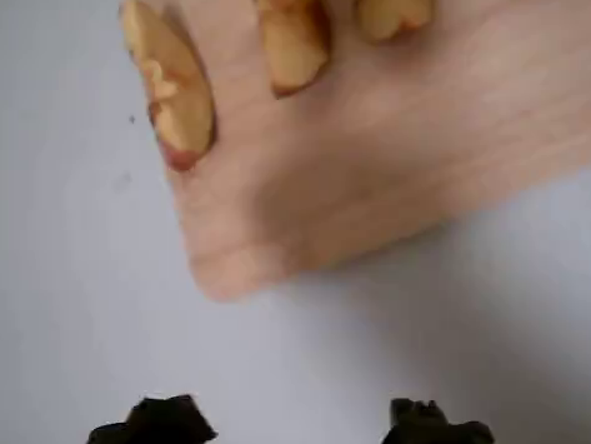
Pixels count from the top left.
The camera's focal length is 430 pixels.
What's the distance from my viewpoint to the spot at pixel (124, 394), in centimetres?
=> I'd estimate 23.4 cm.
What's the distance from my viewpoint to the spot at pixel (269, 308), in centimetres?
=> I'd estimate 19.6 cm.
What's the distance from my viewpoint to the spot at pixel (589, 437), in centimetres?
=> I'd estimate 13.8 cm.
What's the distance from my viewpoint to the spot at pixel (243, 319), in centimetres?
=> I'd estimate 20.2 cm.
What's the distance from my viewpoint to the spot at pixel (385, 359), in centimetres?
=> I'd estimate 16.9 cm.
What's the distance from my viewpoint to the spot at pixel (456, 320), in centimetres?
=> I'd estimate 15.8 cm.
